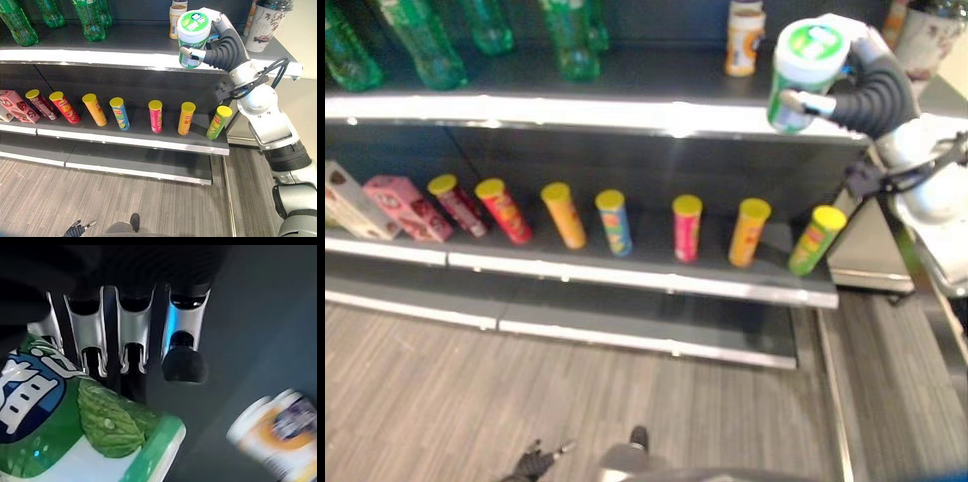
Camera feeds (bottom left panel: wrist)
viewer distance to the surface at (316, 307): 363 millimetres.
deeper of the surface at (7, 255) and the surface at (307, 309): The surface at (307, 309).
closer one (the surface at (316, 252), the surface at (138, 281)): The surface at (138, 281).
